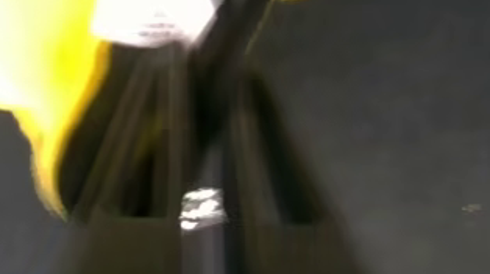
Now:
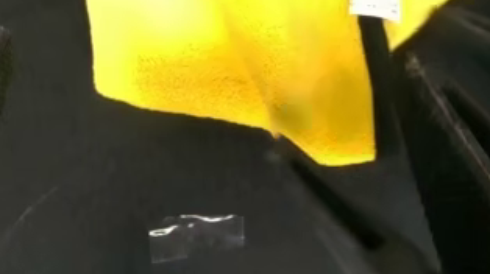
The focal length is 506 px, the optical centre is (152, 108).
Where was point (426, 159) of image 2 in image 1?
on the gripper
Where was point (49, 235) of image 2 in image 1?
out of view
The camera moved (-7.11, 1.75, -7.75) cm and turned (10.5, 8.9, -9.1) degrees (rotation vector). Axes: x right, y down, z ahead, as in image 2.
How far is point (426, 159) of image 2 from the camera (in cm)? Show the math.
Match in image 1: it moves with the camera, so can't triangulate
Depth by eye ≈ 10.6 cm
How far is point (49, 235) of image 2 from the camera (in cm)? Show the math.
Match in image 1: out of view, so can't triangulate
Depth by eye ≈ 30.1 cm
